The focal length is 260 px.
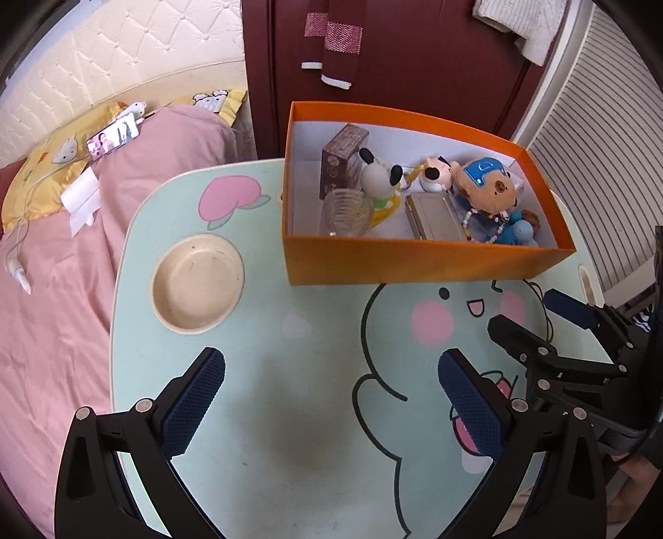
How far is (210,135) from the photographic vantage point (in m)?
0.423

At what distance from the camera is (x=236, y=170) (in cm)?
21.4

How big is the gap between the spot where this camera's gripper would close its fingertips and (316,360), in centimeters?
3.6

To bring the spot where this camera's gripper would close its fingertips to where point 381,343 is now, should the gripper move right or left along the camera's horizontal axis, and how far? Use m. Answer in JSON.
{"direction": "right", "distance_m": 0.035}

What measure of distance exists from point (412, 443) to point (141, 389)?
19.6 centimetres

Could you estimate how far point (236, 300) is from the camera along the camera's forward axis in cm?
17.0

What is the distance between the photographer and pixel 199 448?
12.7 cm

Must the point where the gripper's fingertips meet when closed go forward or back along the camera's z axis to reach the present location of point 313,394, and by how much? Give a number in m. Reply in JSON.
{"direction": "forward", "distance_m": 0.021}

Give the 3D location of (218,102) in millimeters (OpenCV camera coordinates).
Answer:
(-262, -416, 460)

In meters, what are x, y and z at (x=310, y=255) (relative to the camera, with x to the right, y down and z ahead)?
(-0.010, -0.012, 0.135)

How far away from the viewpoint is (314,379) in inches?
6.11

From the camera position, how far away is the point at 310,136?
0.637ft

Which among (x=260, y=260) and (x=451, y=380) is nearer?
(x=451, y=380)

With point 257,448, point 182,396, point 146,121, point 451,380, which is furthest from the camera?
point 146,121

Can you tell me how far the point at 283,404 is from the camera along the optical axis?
147 millimetres

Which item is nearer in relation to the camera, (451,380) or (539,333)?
(451,380)

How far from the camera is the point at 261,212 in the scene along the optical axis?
199mm

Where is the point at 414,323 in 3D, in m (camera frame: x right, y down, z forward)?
(0.061, 0.033, 0.176)

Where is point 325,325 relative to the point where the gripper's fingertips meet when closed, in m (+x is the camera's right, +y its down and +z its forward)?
(-0.003, -0.003, 0.039)

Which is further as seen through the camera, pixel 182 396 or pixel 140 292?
pixel 140 292

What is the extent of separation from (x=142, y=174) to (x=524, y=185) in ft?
1.897

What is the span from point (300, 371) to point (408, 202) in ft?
0.498

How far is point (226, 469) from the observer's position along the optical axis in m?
0.124

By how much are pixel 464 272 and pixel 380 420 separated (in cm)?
12.0

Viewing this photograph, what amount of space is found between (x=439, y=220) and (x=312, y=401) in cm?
16.1

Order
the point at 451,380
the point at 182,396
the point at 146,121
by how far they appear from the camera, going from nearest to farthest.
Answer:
the point at 182,396
the point at 451,380
the point at 146,121

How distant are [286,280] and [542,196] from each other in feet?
0.825
